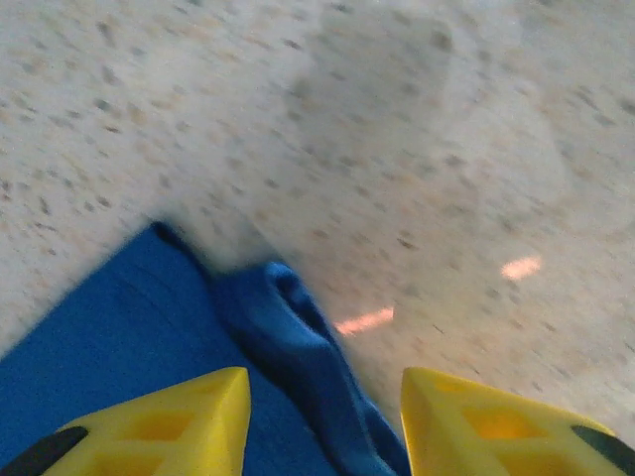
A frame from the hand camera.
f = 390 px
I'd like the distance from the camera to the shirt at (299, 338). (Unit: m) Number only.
0.101
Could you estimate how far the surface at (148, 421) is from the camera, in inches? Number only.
2.8
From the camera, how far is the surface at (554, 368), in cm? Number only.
10.4
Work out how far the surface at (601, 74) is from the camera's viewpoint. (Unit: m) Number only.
0.076
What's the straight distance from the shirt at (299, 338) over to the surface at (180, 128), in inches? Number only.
2.3
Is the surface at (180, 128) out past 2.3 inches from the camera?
Yes
